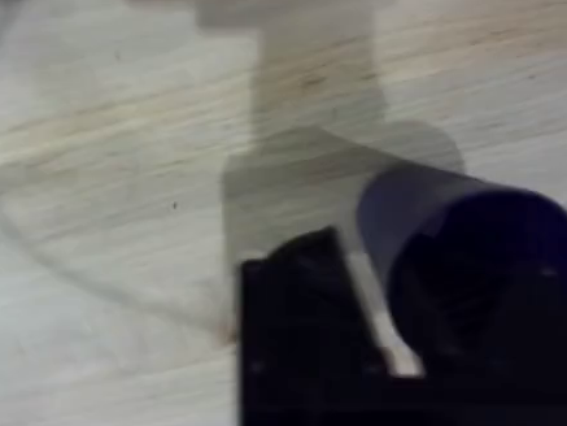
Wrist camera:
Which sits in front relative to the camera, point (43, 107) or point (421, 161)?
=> point (43, 107)
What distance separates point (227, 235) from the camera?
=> 10.8 inches
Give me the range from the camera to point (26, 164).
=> 9.8 inches
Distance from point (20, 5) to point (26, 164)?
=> 3.2 inches
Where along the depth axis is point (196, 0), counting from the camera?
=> 9.4 inches
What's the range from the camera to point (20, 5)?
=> 9.0 inches
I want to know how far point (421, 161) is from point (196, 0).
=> 6.0 inches
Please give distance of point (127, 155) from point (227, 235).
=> 2.8 inches
